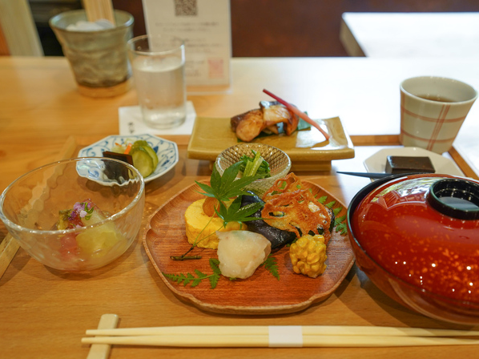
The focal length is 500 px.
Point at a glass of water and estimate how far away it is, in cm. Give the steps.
Pixel: (159, 79)
Edges: (152, 36), (167, 127)
Apparent size = √((167 - 152)² + (127 - 36)²) = 92 px
Physical size ≈ 9.8 cm
Distance from the camera = focal length · physical size / apparent size = 500 · 9.8 / 92 = 53.3 cm
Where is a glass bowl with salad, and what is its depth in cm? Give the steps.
Pixel: (75, 211)
Edges: (2, 219), (142, 203)
Apparent size = √((142 - 2)² + (219 - 203)²) = 141 px
Physical size ≈ 9.8 cm
Distance from the camera = focal length · physical size / apparent size = 500 · 9.8 / 141 = 34.8 cm
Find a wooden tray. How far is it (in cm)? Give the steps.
Pixel: (252, 287)
Edges: (145, 247), (339, 284)
Apparent size = √((339 - 145)² + (284 - 247)²) = 197 px
Physical size ≈ 12.7 cm
Distance from the camera = focal length · physical size / apparent size = 500 · 12.7 / 197 = 32.2 cm
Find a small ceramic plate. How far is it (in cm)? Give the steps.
Pixel: (291, 144)
Edges: (190, 139), (352, 144)
Apparent size = √((352 - 190)² + (144 - 139)²) = 162 px
Physical size ≈ 14.7 cm
Distance from the camera = focal length · physical size / apparent size = 500 · 14.7 / 162 = 45.4 cm
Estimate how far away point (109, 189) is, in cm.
37.1
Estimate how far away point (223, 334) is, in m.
0.29
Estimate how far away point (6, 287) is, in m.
0.32
